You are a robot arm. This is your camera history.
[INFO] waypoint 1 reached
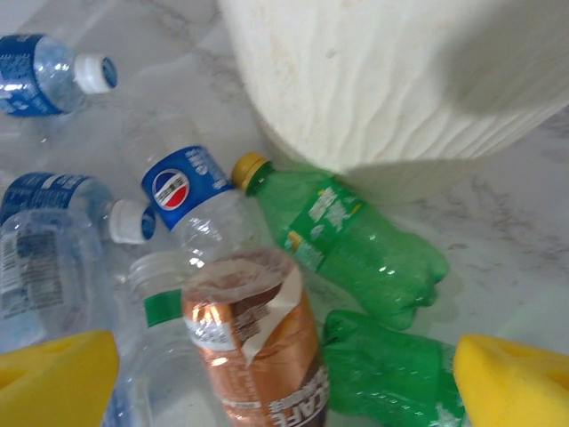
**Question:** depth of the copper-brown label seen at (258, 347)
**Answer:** Along the camera's viewing axis, the copper-brown label seen at (258, 347) is 0.157 metres out.

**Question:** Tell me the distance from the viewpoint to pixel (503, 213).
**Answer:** Pixel (503, 213) sits 0.280 metres from the camera.

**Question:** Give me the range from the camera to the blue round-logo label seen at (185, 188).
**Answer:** The distance between the lens and the blue round-logo label seen at (185, 188) is 0.235 metres.

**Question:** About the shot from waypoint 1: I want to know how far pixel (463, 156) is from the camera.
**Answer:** The scene depth at pixel (463, 156) is 0.192 metres.

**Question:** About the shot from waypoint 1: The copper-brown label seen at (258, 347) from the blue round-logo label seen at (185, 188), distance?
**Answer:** In the real scene, the copper-brown label seen at (258, 347) and the blue round-logo label seen at (185, 188) are separated by 0.123 metres, point to point.

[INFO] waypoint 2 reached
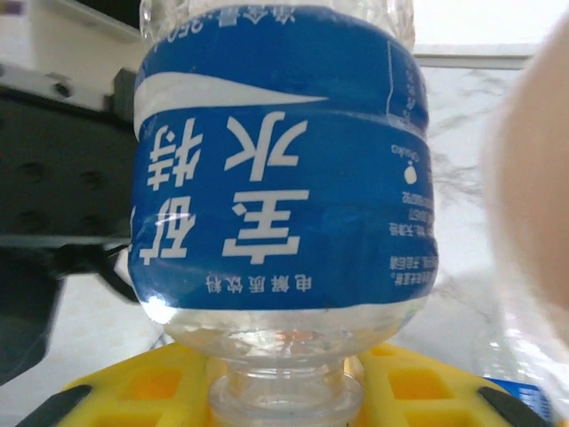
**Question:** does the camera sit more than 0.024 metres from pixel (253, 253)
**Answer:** Yes.

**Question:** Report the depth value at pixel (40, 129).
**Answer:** In camera coordinates, pixel (40, 129) has a depth of 0.106 metres.

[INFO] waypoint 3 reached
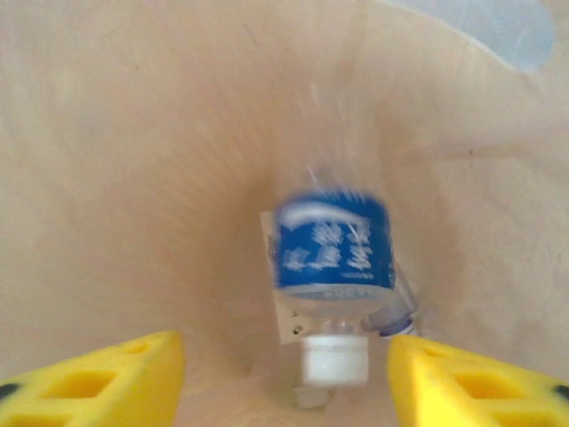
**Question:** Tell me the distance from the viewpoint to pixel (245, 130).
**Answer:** Relative to the camera, pixel (245, 130) sits at a depth of 0.269 metres.

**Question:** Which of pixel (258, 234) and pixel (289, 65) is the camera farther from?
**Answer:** Comparing pixel (289, 65) and pixel (258, 234), the more distant object is pixel (258, 234).

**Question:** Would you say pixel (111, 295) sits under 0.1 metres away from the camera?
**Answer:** No.

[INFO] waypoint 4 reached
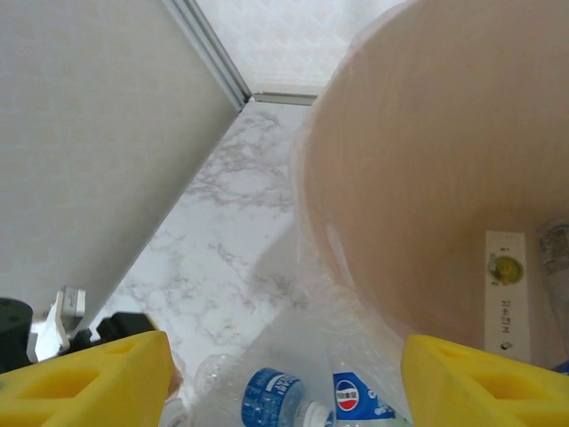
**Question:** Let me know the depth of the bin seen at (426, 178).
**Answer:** The bin seen at (426, 178) is at a depth of 0.303 metres.

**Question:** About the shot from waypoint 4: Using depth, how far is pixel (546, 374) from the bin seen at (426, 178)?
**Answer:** The vector from pixel (546, 374) to the bin seen at (426, 178) has a length of 0.254 metres.

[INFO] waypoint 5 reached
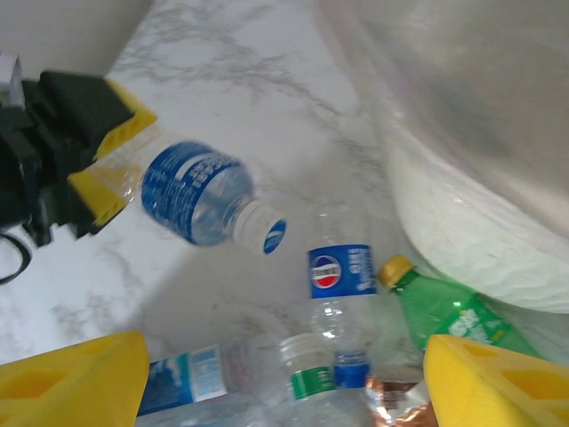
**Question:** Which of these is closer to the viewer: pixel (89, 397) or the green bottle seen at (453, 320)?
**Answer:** Of pixel (89, 397) and the green bottle seen at (453, 320), the shallower in depth is pixel (89, 397).

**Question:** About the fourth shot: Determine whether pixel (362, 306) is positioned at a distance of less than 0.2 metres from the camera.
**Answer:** Yes.

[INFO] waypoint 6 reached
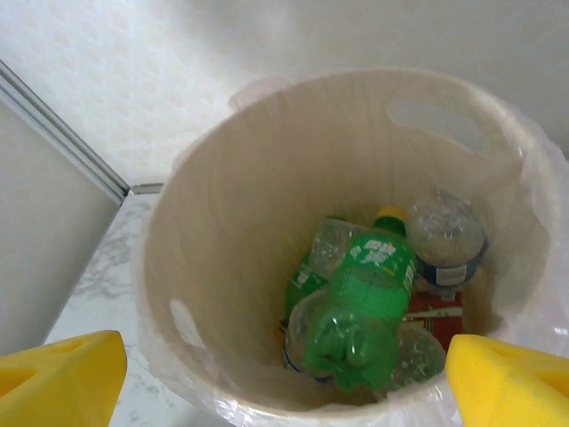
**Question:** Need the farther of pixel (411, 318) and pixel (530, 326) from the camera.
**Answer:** Between pixel (411, 318) and pixel (530, 326), the greater distance from the camera belongs to pixel (411, 318).

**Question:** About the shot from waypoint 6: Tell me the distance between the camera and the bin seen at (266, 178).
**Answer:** The range from the camera to the bin seen at (266, 178) is 0.354 metres.

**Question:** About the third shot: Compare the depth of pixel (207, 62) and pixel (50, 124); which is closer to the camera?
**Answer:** Out of pixel (207, 62) and pixel (50, 124), closest to the camera is pixel (50, 124).

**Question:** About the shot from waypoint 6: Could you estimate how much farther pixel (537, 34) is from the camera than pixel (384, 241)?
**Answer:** From the camera, pixel (537, 34) is more distant than pixel (384, 241) by 0.130 metres.

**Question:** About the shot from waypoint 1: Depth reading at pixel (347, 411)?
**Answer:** The z-distance from the camera to pixel (347, 411) is 0.212 metres.

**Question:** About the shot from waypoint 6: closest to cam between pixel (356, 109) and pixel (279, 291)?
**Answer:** Of the two, pixel (356, 109) and pixel (279, 291), the one nearest the camera is pixel (356, 109).

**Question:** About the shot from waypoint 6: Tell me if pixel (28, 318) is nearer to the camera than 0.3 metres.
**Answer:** No.

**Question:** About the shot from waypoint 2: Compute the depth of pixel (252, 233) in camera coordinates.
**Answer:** The picture puts pixel (252, 233) at a depth of 0.060 metres.

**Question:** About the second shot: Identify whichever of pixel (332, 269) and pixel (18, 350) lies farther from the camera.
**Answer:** From the camera's viewpoint, the farther of pixel (332, 269) and pixel (18, 350) is pixel (18, 350).

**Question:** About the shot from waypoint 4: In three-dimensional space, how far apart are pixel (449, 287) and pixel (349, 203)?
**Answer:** Measured point to point, pixel (449, 287) and pixel (349, 203) are 0.222 metres apart.

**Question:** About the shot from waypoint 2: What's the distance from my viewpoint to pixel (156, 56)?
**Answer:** Pixel (156, 56) has a depth from the camera of 0.072 metres.

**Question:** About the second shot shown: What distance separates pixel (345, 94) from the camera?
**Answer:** The camera is separated from pixel (345, 94) by 0.063 metres.

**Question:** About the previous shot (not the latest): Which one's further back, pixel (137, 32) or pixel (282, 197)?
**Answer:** In terms of distance to the camera, between pixel (137, 32) and pixel (282, 197) the larger belongs to pixel (137, 32).

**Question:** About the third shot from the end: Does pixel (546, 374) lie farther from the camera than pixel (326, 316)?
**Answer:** No.

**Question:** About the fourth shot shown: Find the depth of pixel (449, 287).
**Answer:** By my estimate, pixel (449, 287) is 0.378 metres from the camera.

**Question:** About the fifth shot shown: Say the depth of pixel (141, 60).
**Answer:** In camera coordinates, pixel (141, 60) has a depth of 0.545 metres.

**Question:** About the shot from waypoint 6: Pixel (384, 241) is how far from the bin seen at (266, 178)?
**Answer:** The actual distance between the bin seen at (266, 178) and pixel (384, 241) is close to 0.140 metres.

